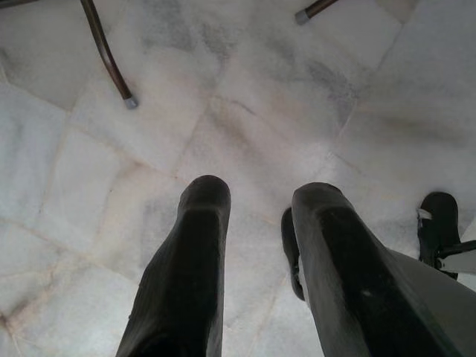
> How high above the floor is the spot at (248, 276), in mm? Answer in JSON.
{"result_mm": 0}
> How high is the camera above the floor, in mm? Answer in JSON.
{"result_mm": 626}
